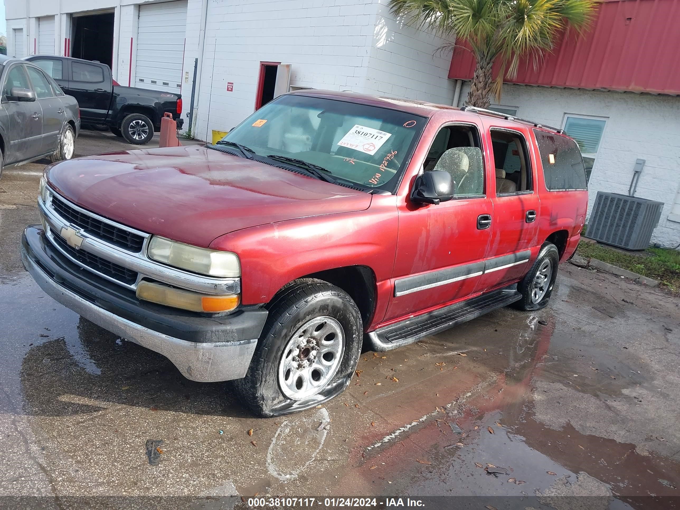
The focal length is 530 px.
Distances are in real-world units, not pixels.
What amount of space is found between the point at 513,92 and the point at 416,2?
3.05 metres

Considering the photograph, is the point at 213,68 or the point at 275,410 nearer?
the point at 275,410

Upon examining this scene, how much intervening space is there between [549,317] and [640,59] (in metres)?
6.49

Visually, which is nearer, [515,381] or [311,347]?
[311,347]

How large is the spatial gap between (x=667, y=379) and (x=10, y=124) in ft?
25.5

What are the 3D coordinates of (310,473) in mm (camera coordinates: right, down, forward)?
(-147, 1094, 2662)

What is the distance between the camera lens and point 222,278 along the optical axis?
8.30ft

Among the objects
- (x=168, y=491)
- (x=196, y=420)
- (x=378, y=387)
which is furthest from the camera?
(x=378, y=387)

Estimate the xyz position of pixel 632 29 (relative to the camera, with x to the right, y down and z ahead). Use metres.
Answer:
(5.34, -4.11, 9.70)

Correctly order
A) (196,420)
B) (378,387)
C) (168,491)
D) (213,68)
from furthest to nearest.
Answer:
1. (213,68)
2. (378,387)
3. (196,420)
4. (168,491)

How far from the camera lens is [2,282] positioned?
4.25 m

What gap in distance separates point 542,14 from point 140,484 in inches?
406

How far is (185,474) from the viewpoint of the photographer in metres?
2.53

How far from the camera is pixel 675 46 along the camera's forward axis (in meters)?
9.17

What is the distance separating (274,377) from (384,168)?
59.1 inches

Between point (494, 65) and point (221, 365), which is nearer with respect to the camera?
point (221, 365)

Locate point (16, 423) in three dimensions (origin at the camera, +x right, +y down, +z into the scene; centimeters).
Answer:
(-162, 85, 267)

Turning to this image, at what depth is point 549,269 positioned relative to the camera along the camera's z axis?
5.73 metres

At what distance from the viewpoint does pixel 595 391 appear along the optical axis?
4.21 metres

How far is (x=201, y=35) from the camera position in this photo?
16.1 m

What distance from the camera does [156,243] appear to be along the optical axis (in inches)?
101

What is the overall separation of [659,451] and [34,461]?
12.1 ft

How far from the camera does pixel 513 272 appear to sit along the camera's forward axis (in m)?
4.94
